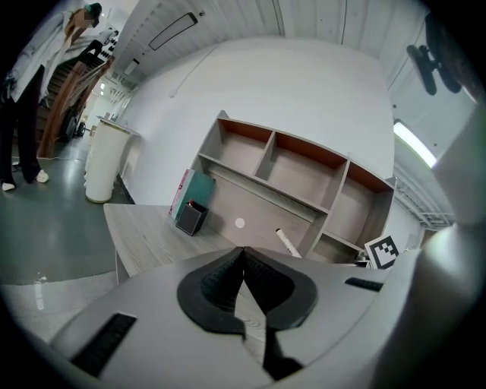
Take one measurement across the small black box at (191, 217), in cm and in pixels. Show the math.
Real size ≈ 13.6 cm
Opposite edges: (185, 231), (198, 203)
Size in pixels = √((198 - 185)² + (231 - 203)²) = 31 px
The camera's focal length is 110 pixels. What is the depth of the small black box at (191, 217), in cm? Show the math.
Distance = focal length · real size / size in pixels = 110 · 13.6 / 31 = 48.3 cm
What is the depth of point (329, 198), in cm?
37.8
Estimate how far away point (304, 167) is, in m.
0.491
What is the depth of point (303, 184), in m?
0.486
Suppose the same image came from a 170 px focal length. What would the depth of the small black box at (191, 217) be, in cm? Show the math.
Distance = focal length · real size / size in pixels = 170 · 13.6 / 31 = 74.6 cm
